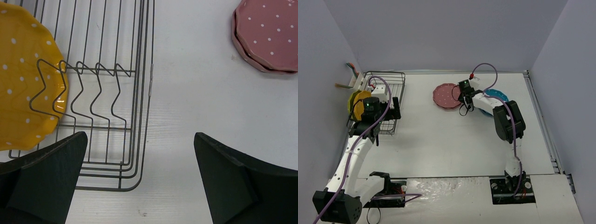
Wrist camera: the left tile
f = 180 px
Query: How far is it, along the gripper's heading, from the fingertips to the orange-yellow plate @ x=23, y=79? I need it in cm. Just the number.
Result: 12.6
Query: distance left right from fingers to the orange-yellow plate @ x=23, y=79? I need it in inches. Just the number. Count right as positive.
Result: -7.0
